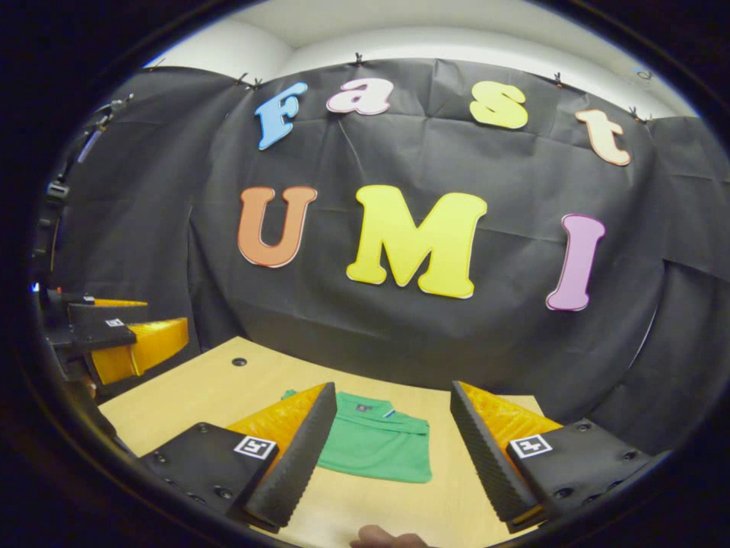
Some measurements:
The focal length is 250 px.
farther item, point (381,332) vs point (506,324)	Point (381,332)
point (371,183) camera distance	26 in
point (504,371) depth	23 in
